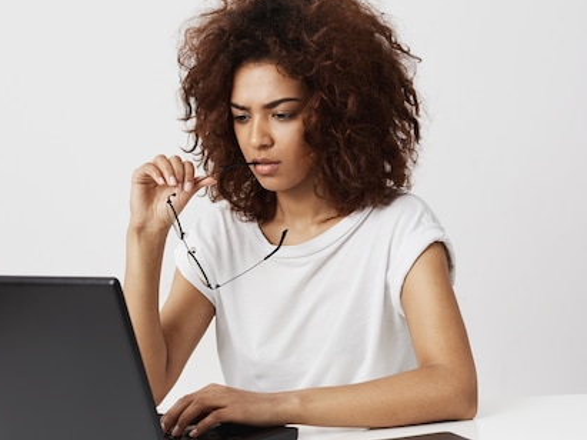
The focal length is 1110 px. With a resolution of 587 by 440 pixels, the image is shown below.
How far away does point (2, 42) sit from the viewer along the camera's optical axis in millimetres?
3287

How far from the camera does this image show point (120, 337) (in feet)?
4.10

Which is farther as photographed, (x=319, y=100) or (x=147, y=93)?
(x=147, y=93)

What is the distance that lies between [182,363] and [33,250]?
1222 mm

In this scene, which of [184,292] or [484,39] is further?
[484,39]

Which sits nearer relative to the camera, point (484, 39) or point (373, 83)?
point (373, 83)

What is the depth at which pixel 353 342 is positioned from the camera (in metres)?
2.15

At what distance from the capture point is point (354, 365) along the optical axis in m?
2.16

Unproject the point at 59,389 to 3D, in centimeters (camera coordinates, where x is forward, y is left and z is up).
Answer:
(134, 29, -21)

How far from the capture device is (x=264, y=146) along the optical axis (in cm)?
205

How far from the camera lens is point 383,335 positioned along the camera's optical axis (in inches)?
84.2

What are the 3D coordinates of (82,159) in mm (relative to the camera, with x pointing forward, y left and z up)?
(3274, 628, 180)

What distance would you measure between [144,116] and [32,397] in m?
1.96

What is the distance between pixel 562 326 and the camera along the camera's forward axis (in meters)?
3.36

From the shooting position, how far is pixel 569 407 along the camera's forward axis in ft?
5.63

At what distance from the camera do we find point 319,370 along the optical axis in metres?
2.15

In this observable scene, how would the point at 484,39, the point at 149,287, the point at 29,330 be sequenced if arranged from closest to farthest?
1. the point at 29,330
2. the point at 149,287
3. the point at 484,39

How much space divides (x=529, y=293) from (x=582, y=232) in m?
0.24

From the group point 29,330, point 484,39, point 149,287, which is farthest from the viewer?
point 484,39

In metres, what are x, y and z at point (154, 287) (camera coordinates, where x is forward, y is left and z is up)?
(2.04, 0.26, -0.13)

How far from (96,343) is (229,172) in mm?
1061

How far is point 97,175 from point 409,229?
1448 mm

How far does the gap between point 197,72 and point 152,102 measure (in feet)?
3.47
